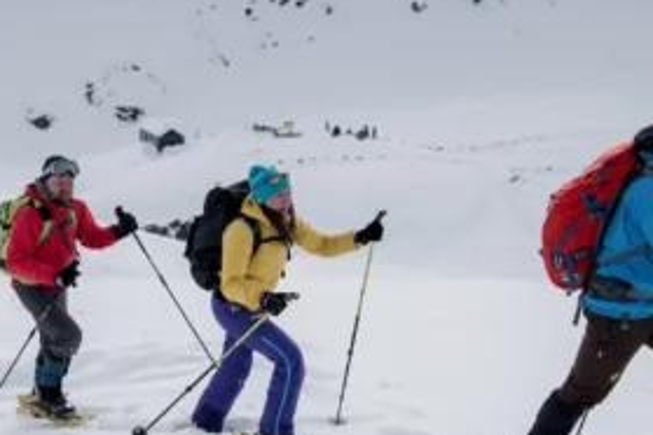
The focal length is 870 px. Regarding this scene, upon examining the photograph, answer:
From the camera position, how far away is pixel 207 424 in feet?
20.2

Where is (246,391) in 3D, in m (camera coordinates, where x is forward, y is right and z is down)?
(7.45, -0.69, 1.50)

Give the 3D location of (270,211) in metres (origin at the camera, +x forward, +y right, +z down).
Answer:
(5.71, -0.37, -0.04)

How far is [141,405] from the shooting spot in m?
7.13

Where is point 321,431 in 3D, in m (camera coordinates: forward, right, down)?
(6.57, -0.04, 1.62)

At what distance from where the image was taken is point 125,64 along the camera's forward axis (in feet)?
148

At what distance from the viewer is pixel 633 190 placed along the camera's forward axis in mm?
4327

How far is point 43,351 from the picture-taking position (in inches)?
260

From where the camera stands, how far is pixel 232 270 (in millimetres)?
5628

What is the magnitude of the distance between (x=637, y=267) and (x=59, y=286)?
416 centimetres

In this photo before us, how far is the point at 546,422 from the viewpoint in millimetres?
4924

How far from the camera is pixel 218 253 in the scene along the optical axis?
5.76 m

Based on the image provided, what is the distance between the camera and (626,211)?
440 cm
